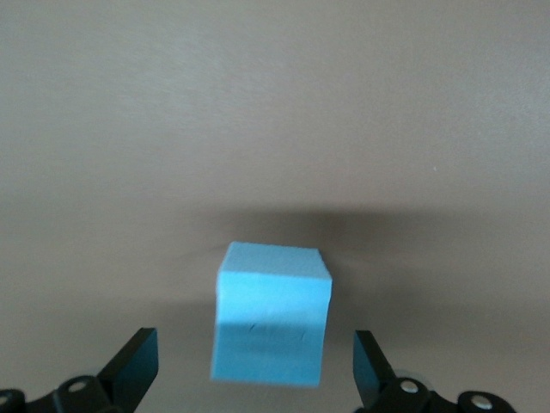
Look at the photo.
Query: In this picture, how far from the camera is the blue block near (271,315)? No need to be exact. Spell it out.
Result: Six inches
Query: i need the depth for pixel (109,306)
No need to be exact. Spell it out.
Result: Nine inches
Query: camera to pixel (456,396) distance pls
No need to be exact. Spell it out.
Result: Ten inches
Query: Which is closer to where the photo was taken from, pixel (405,401) or pixel (151,175)?
Result: Pixel (405,401)
Query: Report the point-to-point distance between the blue block near (271,315) and pixel (454,29). No need to be exact. Spell it out.
Result: Eight inches
Query: What's the distance to pixel (466,68) from the camera position? No need to be exact. Spell it out.
Result: Eight inches
Query: I need to know which of pixel (289,389) and pixel (454,29) is farther from the camera.
Result: Pixel (289,389)
